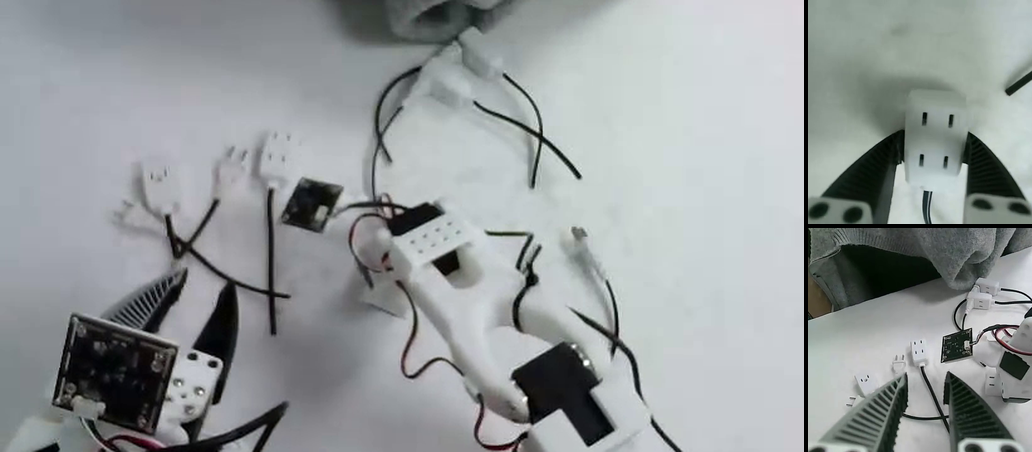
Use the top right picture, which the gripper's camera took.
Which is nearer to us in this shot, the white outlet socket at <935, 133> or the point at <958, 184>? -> Going with the white outlet socket at <935, 133>.
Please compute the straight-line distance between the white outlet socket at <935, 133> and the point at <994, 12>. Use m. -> Around 0.065 meters, point to point.
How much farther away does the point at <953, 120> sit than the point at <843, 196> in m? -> That's about 0.021 meters.
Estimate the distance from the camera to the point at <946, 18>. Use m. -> Around 0.101 meters.
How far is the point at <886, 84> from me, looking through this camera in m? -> Depth: 0.111 meters.
